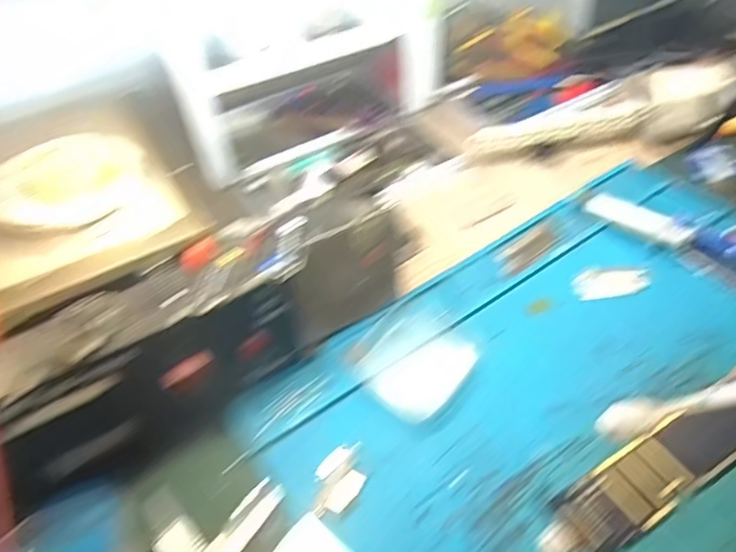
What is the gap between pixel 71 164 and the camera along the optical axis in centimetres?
30.8

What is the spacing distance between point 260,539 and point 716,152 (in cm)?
46.4

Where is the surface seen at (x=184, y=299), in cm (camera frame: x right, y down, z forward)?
(-9.3, 1.2, 28.4)

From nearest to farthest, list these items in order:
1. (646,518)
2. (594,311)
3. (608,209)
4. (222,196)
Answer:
1. (646,518)
2. (594,311)
3. (608,209)
4. (222,196)

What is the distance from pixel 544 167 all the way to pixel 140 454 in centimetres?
38.9

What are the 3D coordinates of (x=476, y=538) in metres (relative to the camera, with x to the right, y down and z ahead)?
(0.053, 0.129, 0.276)

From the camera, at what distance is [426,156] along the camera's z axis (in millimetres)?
501

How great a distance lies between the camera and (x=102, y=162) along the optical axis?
310mm

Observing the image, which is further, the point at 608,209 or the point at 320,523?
the point at 608,209

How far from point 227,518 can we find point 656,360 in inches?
10.44

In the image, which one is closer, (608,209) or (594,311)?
(594,311)

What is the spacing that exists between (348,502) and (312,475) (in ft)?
0.084

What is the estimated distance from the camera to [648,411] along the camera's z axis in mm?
268

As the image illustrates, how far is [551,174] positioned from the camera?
19.55 inches

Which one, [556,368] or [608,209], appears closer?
[556,368]

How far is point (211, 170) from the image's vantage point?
0.476m

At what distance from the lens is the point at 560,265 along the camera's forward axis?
400 mm

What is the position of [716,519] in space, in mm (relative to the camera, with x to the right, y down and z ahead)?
(170, 118, 274)

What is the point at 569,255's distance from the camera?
0.405 m

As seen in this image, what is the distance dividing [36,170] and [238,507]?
211mm

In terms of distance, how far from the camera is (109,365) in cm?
27.5

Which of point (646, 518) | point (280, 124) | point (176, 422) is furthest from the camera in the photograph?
point (280, 124)

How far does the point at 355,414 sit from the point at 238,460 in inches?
2.77
